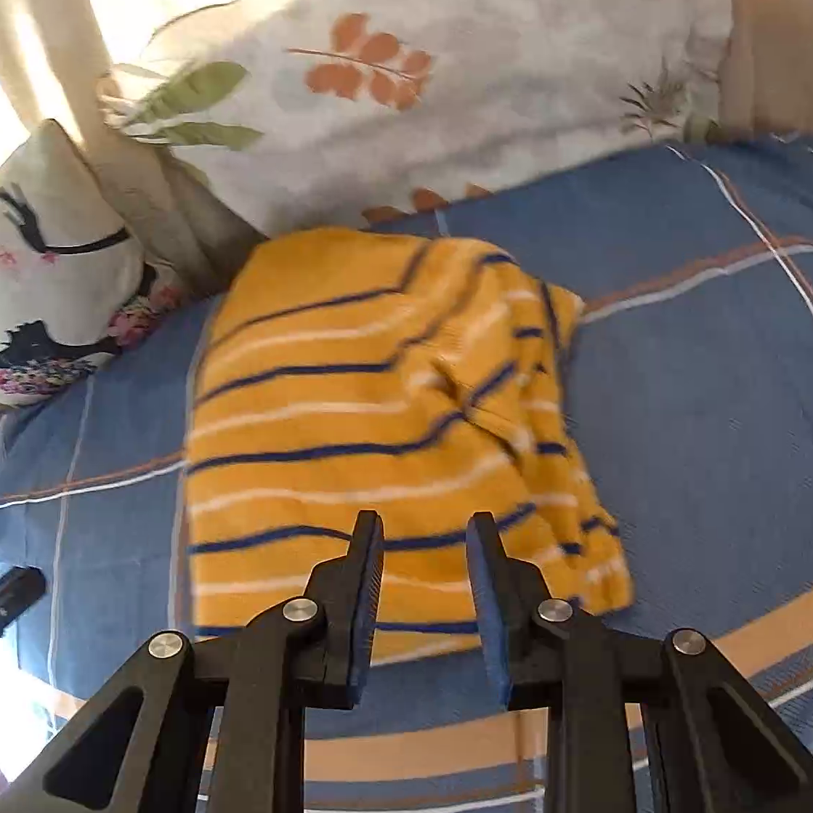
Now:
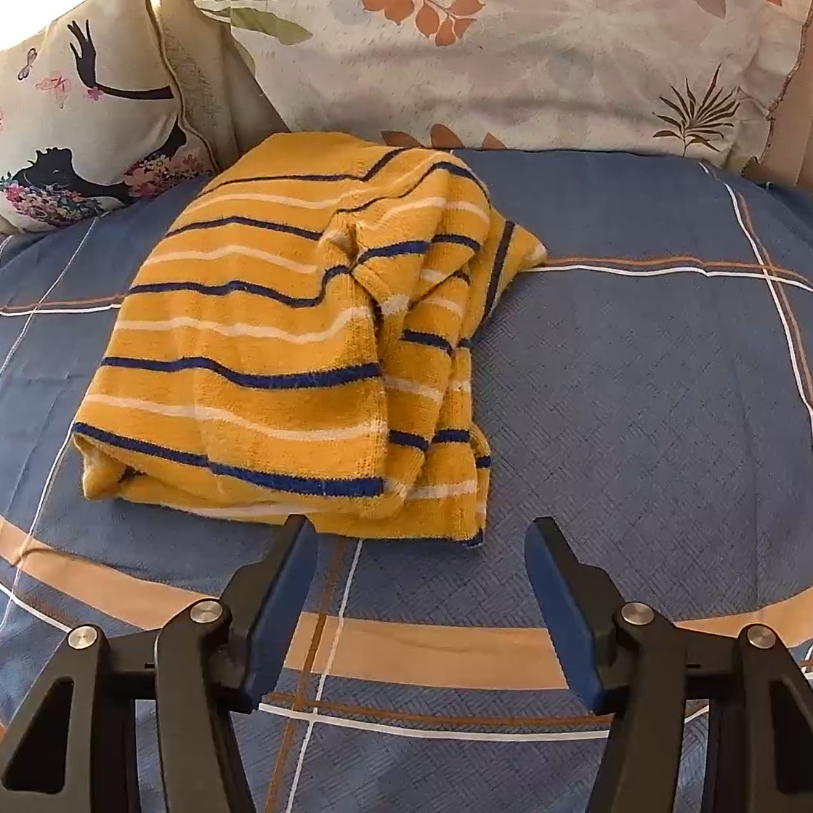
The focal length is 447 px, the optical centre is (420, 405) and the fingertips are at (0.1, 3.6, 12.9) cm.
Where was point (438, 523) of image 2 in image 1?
[599, 603]
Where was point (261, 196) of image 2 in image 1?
[298, 335]
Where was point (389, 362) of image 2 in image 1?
[530, 488]
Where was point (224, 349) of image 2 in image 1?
[346, 518]
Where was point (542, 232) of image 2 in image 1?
[571, 283]
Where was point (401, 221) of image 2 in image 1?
[485, 344]
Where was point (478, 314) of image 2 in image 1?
[559, 396]
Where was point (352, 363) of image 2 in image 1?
[507, 510]
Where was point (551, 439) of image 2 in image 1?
[654, 496]
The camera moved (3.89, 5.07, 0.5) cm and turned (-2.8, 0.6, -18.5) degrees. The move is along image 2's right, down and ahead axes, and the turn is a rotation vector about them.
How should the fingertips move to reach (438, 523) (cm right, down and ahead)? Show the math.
Same point in image 1: (599, 603)
Lens distortion: too large to triangulate
Depth ≈ 16.6 cm
Right of the camera = (x - centre x) × depth / focal length = (438 - 420) × 16.6 / 447 = 0.7 cm
Down from the camera = (y - centre y) × depth / focal length = (523 - 405) × 16.6 / 447 = 4.4 cm
From the fingertips = (right, down, depth) - fingertips = (0.7, 4.4, 16.6) - (0.1, 3.6, 12.9) = (0.6, 0.8, 3.7) cm
If I closed now, would that point be between the fingertips? no
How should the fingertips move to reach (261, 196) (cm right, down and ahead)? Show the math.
Same point in image 1: (298, 335)
Lens distortion: too large to triangulate
Depth ≈ 21.6 cm
Right of the camera ≈ -8.8 cm
Down from the camera ≈ -11.6 cm
From the fingertips = (right, down, depth) - fingertips = (-8.8, -11.6, 21.6) - (0.1, 3.6, 12.9) = (-8.9, -15.2, 8.7) cm
If I closed now, would that point be between the fingertips? no
